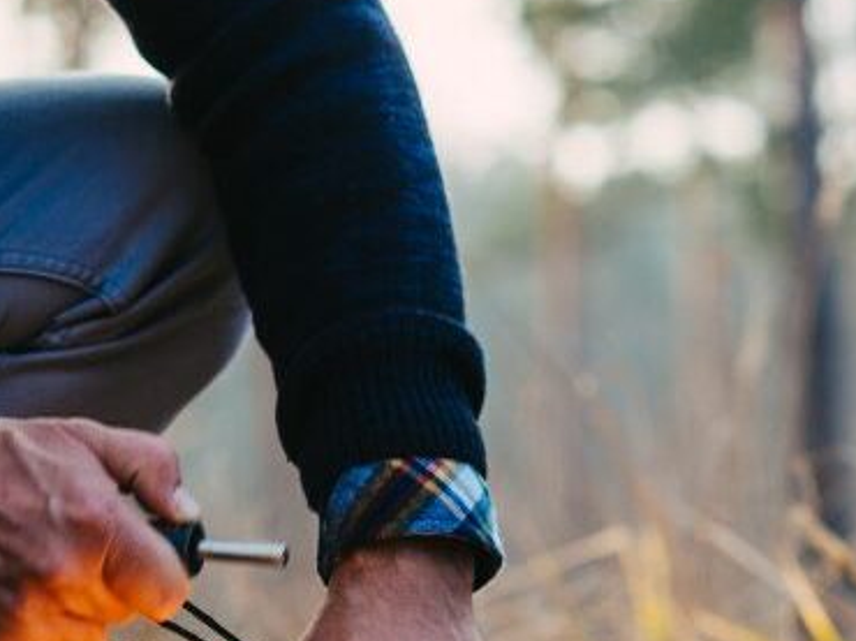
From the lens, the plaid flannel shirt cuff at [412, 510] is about 1177 mm away.
